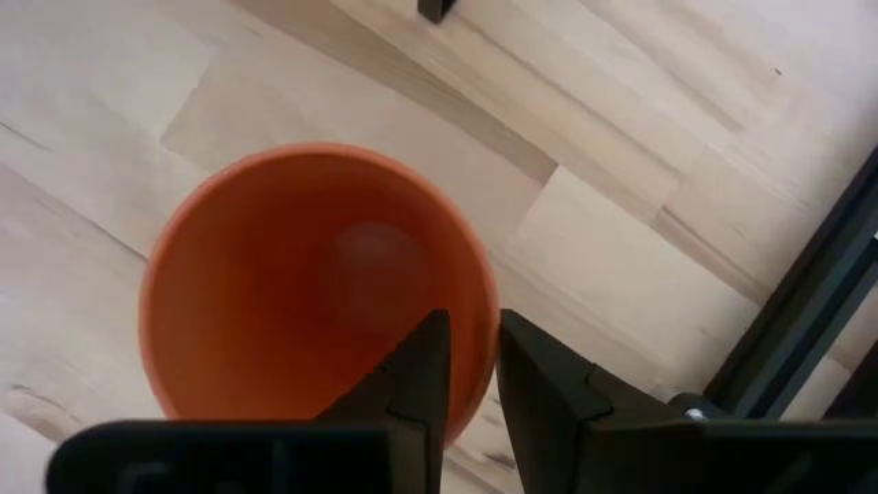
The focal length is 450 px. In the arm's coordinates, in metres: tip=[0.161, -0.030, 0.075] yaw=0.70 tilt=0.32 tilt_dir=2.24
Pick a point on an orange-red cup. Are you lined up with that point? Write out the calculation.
Orange-red cup: pixel (316, 249)
Going straight down, the gripper lands at: (456, 283)
Error right in the picture ≈ -0.056 m
Error up in the picture ≈ 0.016 m
Picture right, in the arm's axes = (cos(yaw), sin(yaw)) = (cos(0.70), sin(0.70)) = (0.765, 0.644)
Picture up, in the arm's axes = (-sin(yaw), cos(yaw)) = (-0.644, 0.765)
Move = error right × picture right + error up × picture up = -0.056 × (0.765, 0.644) + 0.016 × (-0.644, 0.765) = (-0.053, -0.024) m
Goal = tip + move = (0.161, -0.030) + (-0.053, -0.024) = (0.108, -0.054) m
Length of the move = √((-0.053)² + (-0.024)²) = 0.058 m
Lined up (within 0.02 m)? 0.058 ≥ 0.02, so no
